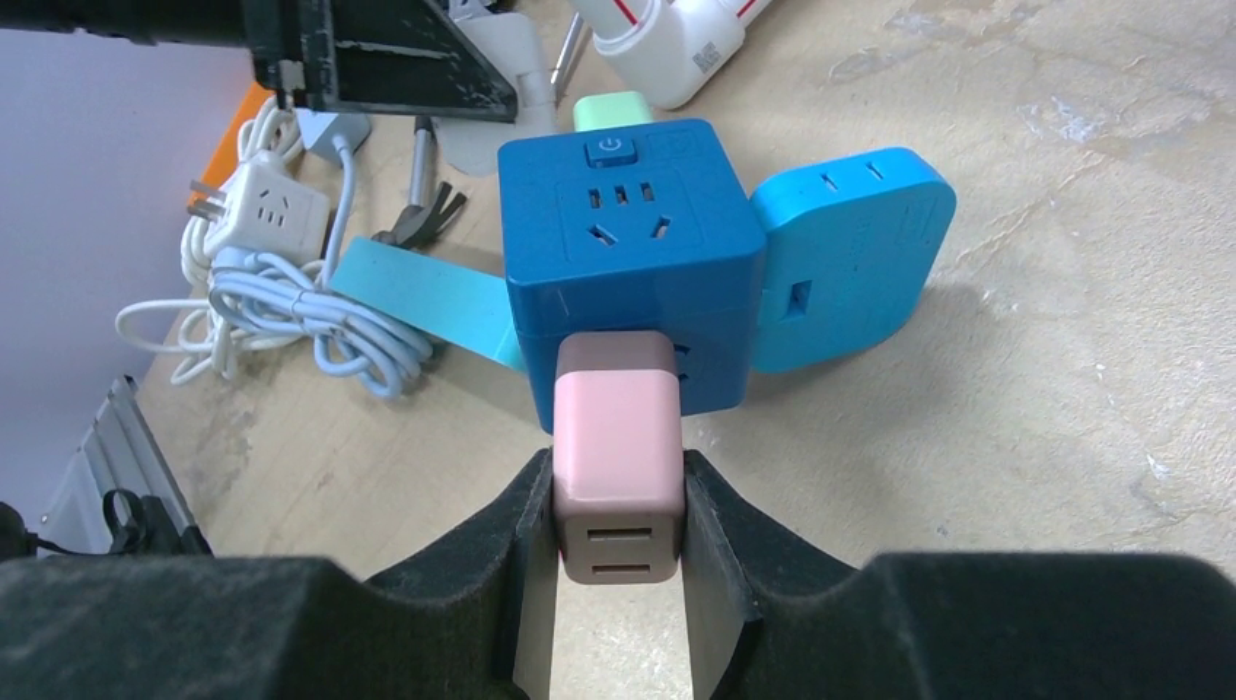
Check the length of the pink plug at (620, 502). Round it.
5 cm

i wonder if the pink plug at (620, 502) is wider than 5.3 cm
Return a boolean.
False

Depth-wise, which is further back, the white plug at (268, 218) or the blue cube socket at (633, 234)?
The white plug

